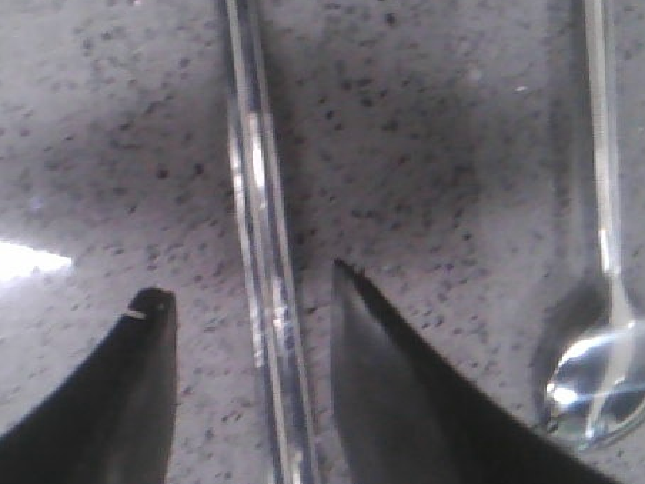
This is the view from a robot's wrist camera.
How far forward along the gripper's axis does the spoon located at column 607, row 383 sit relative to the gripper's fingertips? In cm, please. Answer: 6.0 centimeters
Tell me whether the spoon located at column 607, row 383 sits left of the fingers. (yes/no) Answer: no
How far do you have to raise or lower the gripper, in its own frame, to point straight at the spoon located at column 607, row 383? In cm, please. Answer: down 5.7 centimeters
